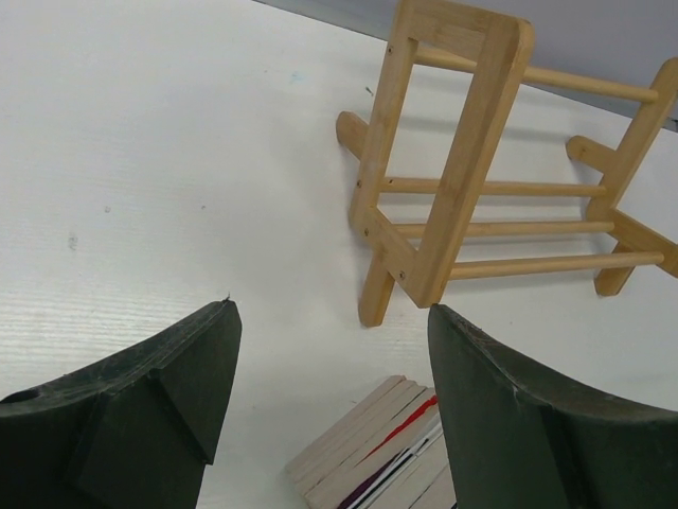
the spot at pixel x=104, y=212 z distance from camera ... 37 cm
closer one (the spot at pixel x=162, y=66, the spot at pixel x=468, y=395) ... the spot at pixel x=468, y=395
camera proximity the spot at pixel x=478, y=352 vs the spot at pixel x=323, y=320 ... the spot at pixel x=478, y=352
